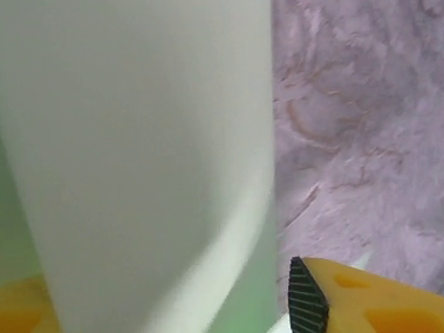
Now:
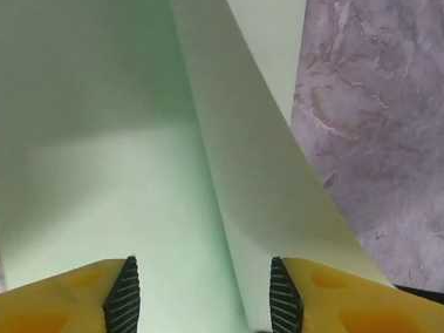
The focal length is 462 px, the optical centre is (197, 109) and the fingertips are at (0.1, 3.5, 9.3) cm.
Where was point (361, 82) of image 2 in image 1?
[337, 90]
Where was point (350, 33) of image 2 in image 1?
[323, 40]
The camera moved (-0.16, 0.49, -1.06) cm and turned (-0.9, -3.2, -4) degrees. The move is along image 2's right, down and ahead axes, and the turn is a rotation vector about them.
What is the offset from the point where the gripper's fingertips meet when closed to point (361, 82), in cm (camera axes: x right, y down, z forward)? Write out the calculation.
Match in image 1: (337, 90)
Lens distortion: small
Corrected for the turn = (337, 90) rotated by (0.9, 3.2, 4) degrees = (367, 93)
Shift in y = 93 − 82 = 11 px
Pixels from centre = 93 − 109 = -16 px
Depth = (focal length × move down − pixels from centre × move ahead) / shift = (462 × 0.49 − (-16) × (-1.06)) / 11 = (226.38 − 16.96) / 11 = 209.42 / 11 = 19.0 cm
Right of the camera = (x − centre x) × depth / focal length = (361 − 197) × 19.0 / 462 = 6.7 cm
Down from the camera = (y − centre y) × depth / focal length = (82 − 109) × 19.0 / 462 = -1.1 cm
From the fingertips = (right, down, depth) − fingertips = (6.7, -1.1, 19.0) − (0.1, 3.5, 9.3) = (6.6, -4.6, 9.7) cm
Between the fingers? no
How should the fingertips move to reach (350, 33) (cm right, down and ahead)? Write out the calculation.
Match in image 1: (323, 40)
Lens distortion: small
Corrected for the turn = (323, 40) rotated by (0.9, 3.2, 4) degrees = (356, 41)
Shift in y = 41 − 33 = 8 px, too small to triangulate
Depth ≈ 16.4 cm
Right of the camera = (x − centre x) × depth / focal length = (350 − 197) × 16.4 / 462 = 5.4 cm
Down from the camera = (y − centre y) × depth / focal length = (33 − 109) × 16.4 / 462 = -2.7 cm
From the fingertips = (right, down, depth) − fingertips = (5.4, -2.7, 16.4) − (0.1, 3.5, 9.3) = (5.3, -6.2, 7.1) cm
Between the fingers? no
